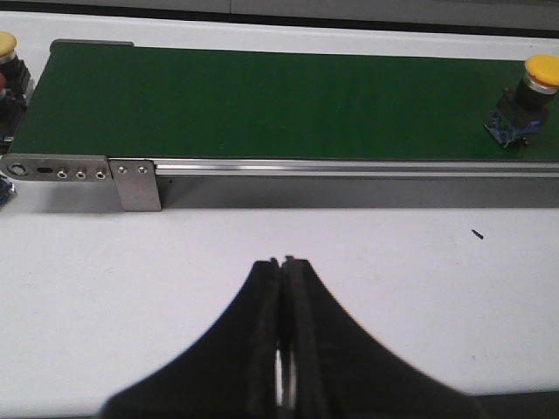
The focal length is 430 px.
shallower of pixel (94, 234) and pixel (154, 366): pixel (154, 366)
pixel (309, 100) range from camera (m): 0.404
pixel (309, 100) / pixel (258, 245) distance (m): 0.144
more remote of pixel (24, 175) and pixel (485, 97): pixel (485, 97)
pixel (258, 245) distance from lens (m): 0.382
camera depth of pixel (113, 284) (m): 0.347
